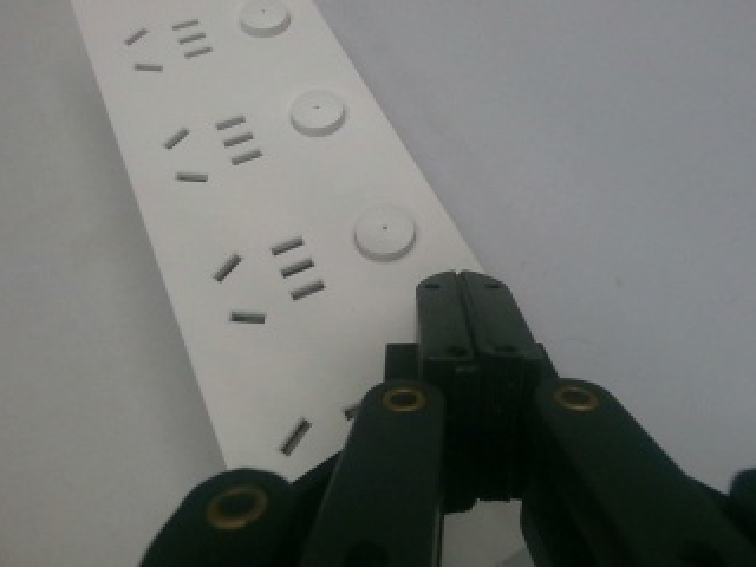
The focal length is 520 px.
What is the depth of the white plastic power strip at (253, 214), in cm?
12.7
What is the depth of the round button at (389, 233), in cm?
12.3
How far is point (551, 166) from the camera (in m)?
0.175
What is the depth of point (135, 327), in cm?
14.1
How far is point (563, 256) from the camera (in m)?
0.159
